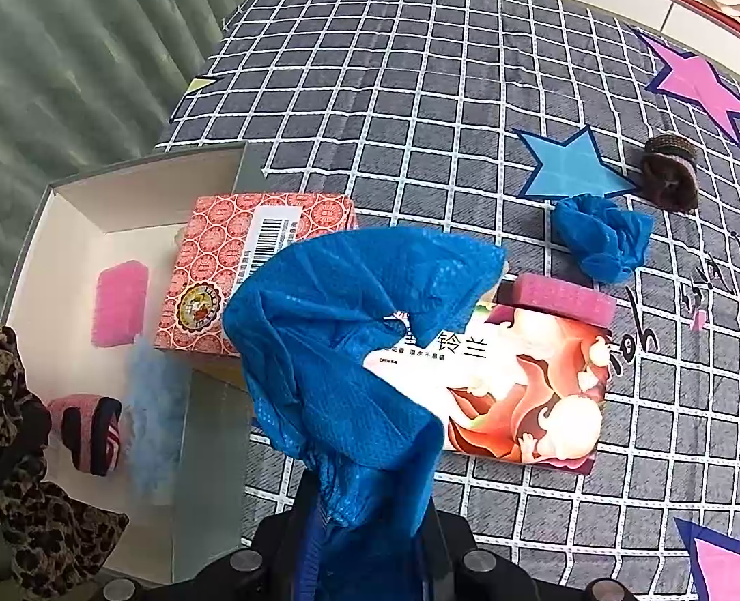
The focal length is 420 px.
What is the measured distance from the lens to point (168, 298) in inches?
6.77

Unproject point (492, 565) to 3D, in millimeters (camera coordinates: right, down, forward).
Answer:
(25, 52, 70)

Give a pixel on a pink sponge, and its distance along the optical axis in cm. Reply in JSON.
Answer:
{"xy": [120, 306], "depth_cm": 31.9}

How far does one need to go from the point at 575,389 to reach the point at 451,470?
0.348 feet

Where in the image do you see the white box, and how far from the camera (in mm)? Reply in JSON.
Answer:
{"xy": [54, 228], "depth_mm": 298}

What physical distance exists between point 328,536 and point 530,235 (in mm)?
300

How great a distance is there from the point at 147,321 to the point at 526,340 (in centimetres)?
29.8

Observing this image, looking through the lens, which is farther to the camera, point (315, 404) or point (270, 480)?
point (270, 480)

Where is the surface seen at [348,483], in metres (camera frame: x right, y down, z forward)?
(-0.005, 0.044, 0.095)

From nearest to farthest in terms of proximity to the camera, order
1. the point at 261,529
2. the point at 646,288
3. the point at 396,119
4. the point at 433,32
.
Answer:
1. the point at 261,529
2. the point at 646,288
3. the point at 396,119
4. the point at 433,32

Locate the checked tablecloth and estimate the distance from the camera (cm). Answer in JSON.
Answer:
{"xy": [429, 84], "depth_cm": 39.9}

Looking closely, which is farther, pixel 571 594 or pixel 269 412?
pixel 269 412

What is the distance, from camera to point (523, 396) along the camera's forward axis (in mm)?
223

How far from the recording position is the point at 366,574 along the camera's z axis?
93 mm

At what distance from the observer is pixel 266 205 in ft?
0.596

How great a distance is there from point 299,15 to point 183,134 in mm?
242

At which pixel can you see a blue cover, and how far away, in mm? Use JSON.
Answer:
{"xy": [340, 378], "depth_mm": 95}

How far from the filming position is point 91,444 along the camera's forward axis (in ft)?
0.839

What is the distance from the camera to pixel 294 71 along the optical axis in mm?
428

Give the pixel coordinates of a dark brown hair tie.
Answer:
[670,173]

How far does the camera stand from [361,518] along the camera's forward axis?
0.095 meters

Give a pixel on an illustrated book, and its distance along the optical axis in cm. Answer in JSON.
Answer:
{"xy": [532, 398], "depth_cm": 22.2}

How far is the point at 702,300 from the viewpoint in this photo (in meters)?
0.295
